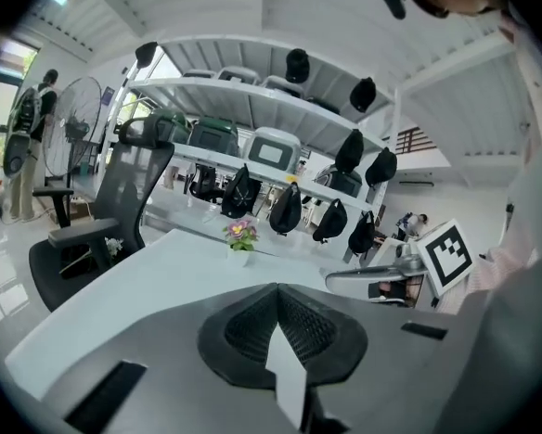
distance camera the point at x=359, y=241 738 mm or so.
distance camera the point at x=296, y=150 734 mm or so.
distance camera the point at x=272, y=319 90 mm or so.
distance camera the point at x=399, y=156 3122 mm or so.
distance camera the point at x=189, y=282 298 mm or so.
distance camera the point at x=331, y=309 64 mm or so.
